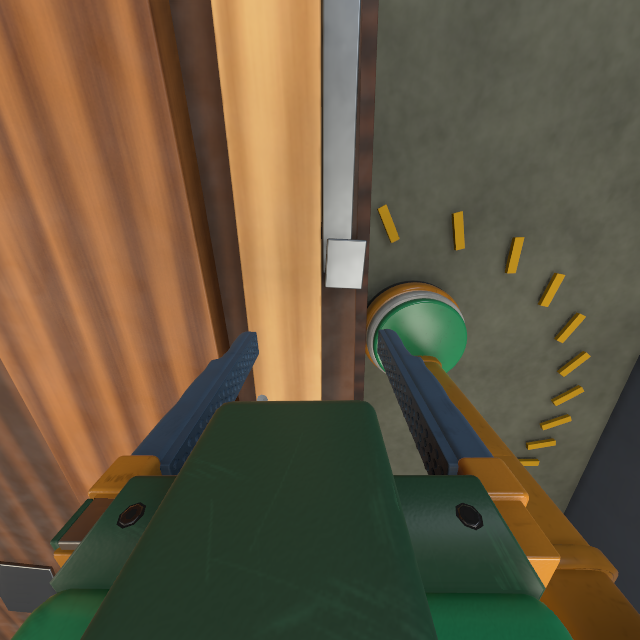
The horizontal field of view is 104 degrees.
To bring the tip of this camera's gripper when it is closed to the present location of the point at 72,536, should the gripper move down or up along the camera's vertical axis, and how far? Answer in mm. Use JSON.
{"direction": "down", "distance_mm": 33}

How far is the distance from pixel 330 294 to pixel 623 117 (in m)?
1.34

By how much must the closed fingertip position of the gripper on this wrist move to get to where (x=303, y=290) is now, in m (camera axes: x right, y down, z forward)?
(-0.015, -0.045, 0.086)

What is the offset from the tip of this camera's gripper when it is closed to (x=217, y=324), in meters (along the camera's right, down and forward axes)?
(-0.111, -0.010, 0.106)

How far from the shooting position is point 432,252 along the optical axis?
3.334ft

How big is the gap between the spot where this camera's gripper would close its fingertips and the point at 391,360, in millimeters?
54

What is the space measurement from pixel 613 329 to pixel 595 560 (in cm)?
122.1

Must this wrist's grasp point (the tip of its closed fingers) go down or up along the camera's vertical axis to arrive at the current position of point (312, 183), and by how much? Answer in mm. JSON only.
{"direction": "up", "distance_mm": 135}

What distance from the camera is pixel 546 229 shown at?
38.50 inches

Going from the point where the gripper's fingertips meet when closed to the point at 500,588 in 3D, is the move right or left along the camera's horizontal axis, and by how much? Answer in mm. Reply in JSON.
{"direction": "right", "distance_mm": 30}

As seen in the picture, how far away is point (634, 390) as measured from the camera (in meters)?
1.18

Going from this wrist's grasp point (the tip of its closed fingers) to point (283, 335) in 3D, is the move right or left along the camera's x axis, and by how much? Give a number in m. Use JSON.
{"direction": "left", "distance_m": 0.038}

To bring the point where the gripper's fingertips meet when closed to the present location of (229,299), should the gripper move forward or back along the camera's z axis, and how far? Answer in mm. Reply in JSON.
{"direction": "forward", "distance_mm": 120}

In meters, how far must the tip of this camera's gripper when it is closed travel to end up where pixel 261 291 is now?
0.11

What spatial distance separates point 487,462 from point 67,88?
1.148ft

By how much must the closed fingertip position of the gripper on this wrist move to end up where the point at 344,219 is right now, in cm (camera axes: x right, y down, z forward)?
(2.6, -11.3, 7.6)

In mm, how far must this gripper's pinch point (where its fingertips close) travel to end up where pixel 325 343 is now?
139

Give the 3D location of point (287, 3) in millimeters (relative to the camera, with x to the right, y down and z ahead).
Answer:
(-23, -228, 179)

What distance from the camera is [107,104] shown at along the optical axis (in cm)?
19.7

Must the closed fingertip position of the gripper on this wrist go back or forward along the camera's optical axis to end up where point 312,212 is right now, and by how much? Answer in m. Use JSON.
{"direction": "forward", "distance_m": 0.060}
